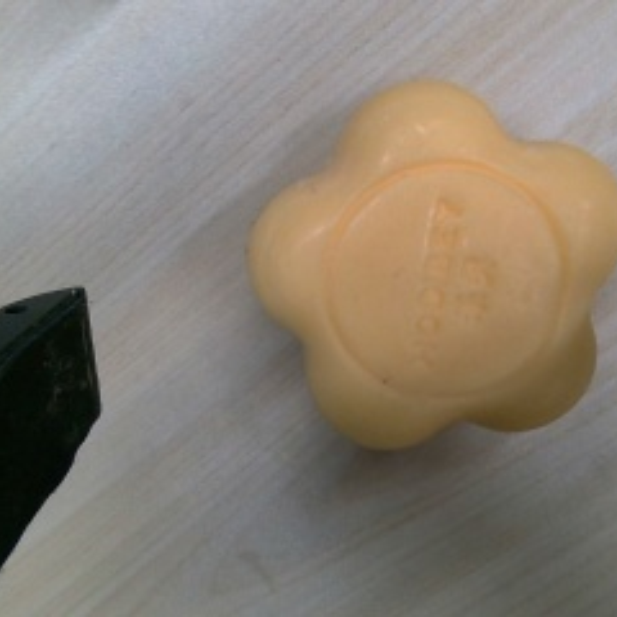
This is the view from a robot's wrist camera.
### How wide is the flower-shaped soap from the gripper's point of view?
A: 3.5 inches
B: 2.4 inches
B

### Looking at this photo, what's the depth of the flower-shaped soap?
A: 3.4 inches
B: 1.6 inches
A

